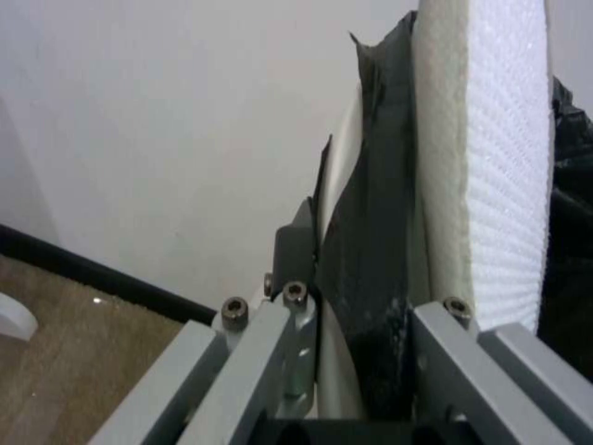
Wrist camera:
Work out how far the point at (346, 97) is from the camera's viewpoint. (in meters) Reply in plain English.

The range from the camera to the point at (346, 97) is 0.423 m.

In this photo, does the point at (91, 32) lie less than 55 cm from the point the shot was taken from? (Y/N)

Y

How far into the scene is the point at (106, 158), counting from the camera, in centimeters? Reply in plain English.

Looking through the camera, the point at (106, 158) is about 48.2 cm away.

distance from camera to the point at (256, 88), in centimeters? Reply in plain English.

The z-distance from the camera to the point at (256, 88) is 42.1 cm.

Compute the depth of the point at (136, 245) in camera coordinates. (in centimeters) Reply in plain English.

Looking through the camera, the point at (136, 245) is about 57.0 cm away.

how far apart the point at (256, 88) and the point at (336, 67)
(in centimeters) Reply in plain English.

The estimated distance from the point at (336, 67) to the point at (256, 88) is 11.1 cm.

